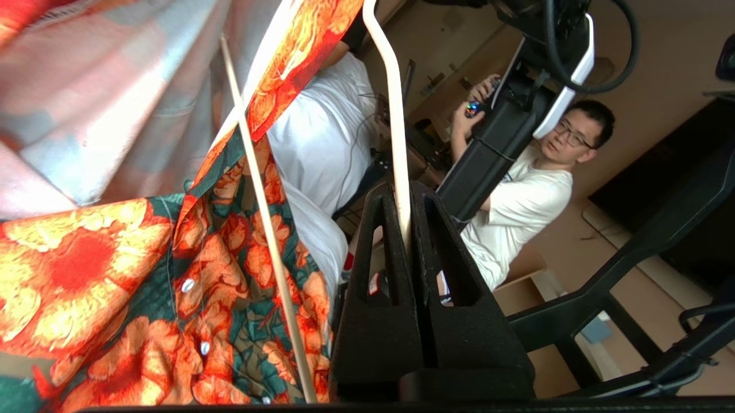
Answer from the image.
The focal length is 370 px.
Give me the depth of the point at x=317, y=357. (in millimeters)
530 millimeters or so.

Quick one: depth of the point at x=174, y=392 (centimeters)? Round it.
The depth is 34 centimeters.

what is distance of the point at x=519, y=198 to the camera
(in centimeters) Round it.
I'd estimate 128 centimeters.

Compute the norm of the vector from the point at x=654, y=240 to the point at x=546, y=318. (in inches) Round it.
Best guess: 4 inches.

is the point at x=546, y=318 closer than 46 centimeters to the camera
yes

